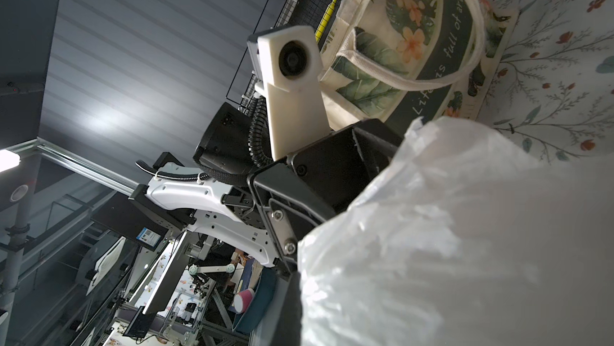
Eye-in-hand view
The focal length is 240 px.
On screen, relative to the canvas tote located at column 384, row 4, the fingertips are lower.
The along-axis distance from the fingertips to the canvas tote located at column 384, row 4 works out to 27.0 centimeters.
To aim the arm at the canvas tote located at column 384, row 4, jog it 9.8 centimeters to the right and 10.0 centimeters up.
